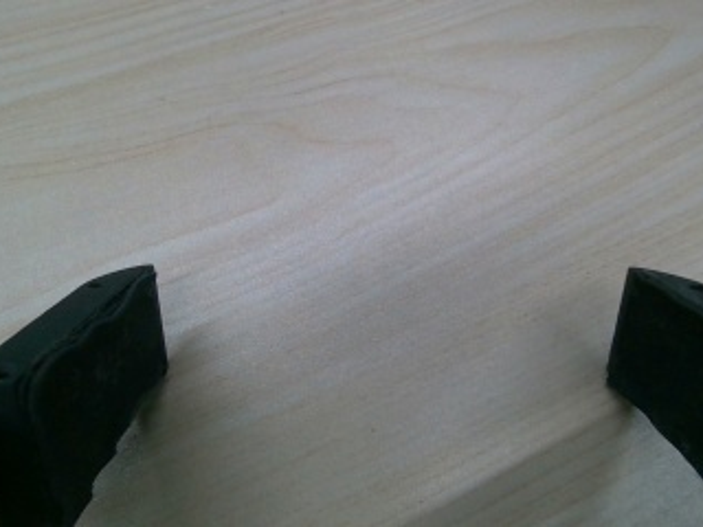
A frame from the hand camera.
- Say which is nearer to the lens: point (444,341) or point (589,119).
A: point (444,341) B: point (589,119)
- A: point (444,341)
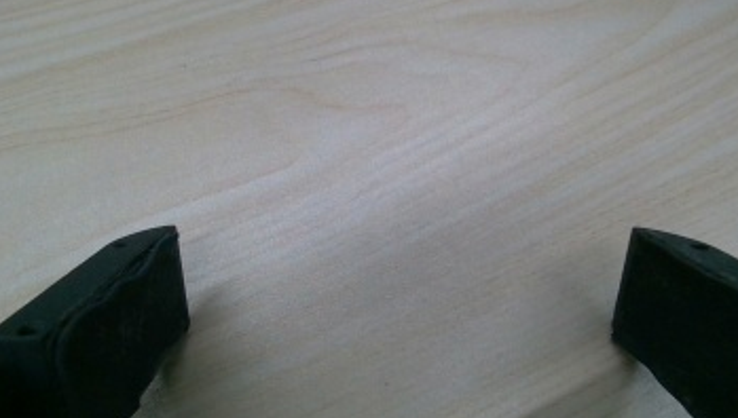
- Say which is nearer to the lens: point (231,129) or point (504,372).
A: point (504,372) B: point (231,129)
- A: point (504,372)
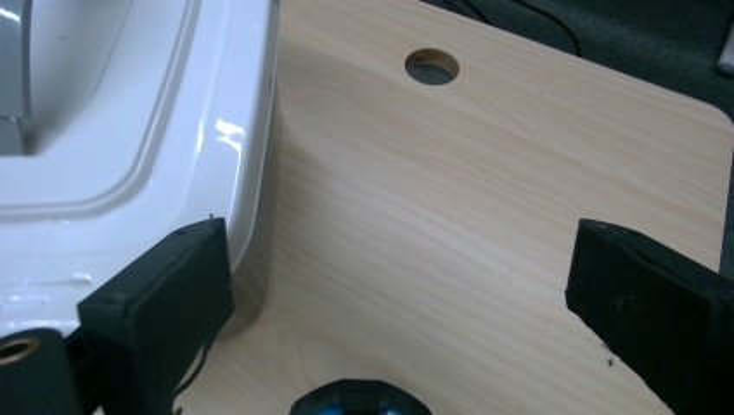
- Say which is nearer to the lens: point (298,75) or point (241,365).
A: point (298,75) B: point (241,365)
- B: point (241,365)
